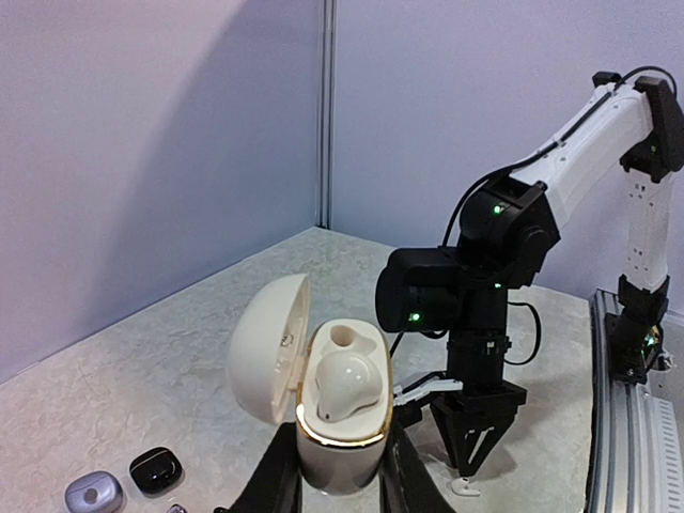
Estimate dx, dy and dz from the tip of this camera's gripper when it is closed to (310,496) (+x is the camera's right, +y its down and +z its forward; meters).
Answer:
(-0.028, 0.185, 0.204)

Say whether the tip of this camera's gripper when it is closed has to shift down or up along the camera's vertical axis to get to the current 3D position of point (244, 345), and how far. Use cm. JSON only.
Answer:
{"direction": "up", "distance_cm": 3.2}

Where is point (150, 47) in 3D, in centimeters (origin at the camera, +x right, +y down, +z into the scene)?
(-31.0, -33.4, 47.7)

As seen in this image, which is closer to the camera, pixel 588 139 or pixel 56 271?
pixel 588 139

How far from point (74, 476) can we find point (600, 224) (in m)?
0.965

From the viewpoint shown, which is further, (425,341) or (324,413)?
(425,341)

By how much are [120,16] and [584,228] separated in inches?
37.48

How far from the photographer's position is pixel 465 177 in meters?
0.781

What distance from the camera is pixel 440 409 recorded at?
309 millimetres

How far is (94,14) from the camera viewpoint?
0.377 metres

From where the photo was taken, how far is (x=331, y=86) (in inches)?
34.80

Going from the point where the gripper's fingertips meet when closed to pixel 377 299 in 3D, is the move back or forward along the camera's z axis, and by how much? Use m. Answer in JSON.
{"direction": "forward", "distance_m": 0.232}

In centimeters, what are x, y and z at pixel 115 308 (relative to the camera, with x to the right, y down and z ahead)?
(-39.1, 10.0, 55.0)

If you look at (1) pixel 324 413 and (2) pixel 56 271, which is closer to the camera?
(1) pixel 324 413

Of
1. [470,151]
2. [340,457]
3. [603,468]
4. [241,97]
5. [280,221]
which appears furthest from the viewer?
[280,221]

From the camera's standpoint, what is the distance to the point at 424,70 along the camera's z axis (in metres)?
0.745

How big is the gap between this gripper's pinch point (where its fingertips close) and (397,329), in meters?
0.199

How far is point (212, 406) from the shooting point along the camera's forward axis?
0.397m

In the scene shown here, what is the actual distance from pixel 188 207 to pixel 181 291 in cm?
16.6

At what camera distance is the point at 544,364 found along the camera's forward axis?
1.541 feet

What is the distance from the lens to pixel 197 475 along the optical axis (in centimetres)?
30.7

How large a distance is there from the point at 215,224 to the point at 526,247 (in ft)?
1.976

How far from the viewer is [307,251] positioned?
825 millimetres

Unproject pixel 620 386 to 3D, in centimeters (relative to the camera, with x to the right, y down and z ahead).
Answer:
(42.1, 20.3, 40.6)

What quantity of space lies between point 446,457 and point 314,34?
915 millimetres

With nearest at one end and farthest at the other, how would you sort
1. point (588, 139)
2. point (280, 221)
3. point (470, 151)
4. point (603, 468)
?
point (588, 139) → point (603, 468) → point (470, 151) → point (280, 221)

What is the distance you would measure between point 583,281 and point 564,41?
52.1 centimetres
